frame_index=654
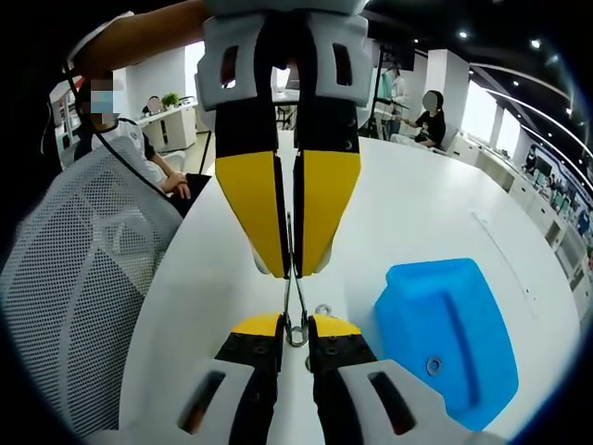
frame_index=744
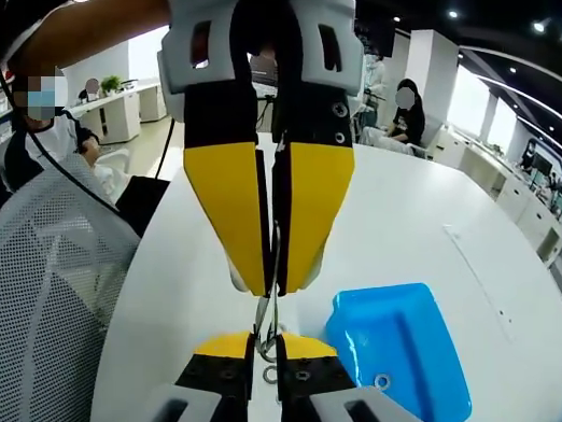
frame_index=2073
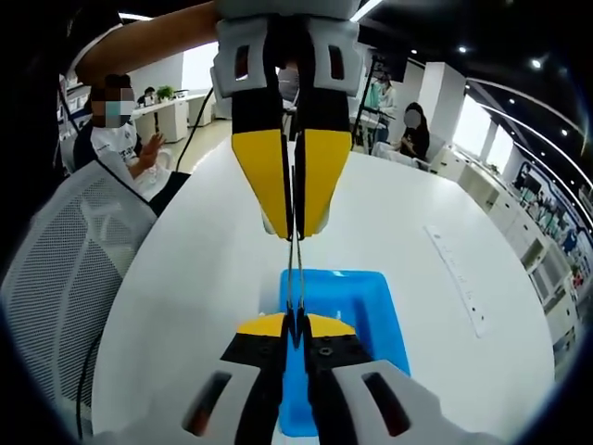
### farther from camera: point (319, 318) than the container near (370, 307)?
no

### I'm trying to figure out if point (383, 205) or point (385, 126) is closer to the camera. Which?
point (383, 205)

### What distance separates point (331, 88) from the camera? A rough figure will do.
3 in

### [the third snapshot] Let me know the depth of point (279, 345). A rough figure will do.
3 in

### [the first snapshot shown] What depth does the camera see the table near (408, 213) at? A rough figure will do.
11 in

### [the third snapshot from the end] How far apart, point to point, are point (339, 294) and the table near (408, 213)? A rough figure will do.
8 in

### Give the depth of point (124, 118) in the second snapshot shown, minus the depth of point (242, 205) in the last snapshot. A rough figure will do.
83 in

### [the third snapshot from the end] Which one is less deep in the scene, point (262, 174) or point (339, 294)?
point (262, 174)

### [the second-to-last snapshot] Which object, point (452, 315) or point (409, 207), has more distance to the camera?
point (409, 207)

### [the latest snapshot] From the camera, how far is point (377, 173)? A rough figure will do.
23 in

